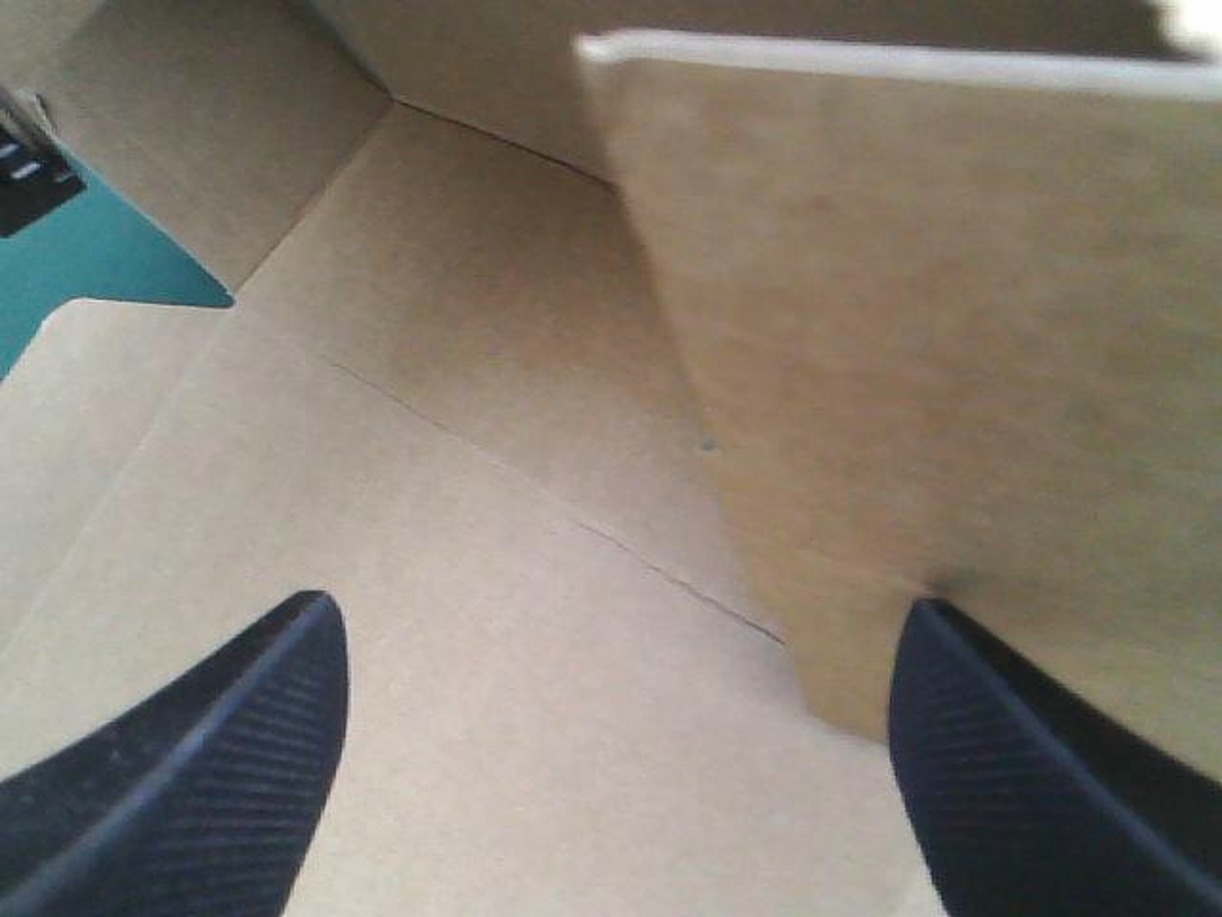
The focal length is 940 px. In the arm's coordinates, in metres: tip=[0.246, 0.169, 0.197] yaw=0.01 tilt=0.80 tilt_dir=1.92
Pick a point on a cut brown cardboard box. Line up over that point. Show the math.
Cut brown cardboard box: pixel (434, 421)
Going straight down, the gripper lands at: (769, 725)
Gap right in the picture ≈ -0.098 m
Gap up in the picture ≈ 0.088 m
Picture right, in the arm's axes = (cos(yaw), sin(yaw)) = (cos(0.01), sin(0.01)) = (1.000, 0.010)
Picture up, in the arm's axes = (-sin(yaw), cos(yaw)) = (-0.010, 1.000)
Move = gap right * picture right + gap up * picture up = -0.098 * (1.000, 0.010) + 0.088 * (-0.010, 1.000) = (-0.099, 0.087) m
New position = tip + move = (0.246, 0.169) + (-0.099, 0.087) = (0.147, 0.256) m
Distance to move = sqrt((-0.099)^2 + 0.087^2) = 0.132 m
Lined up already (within 0.02 m)? 0.132 >= 0.02, so no
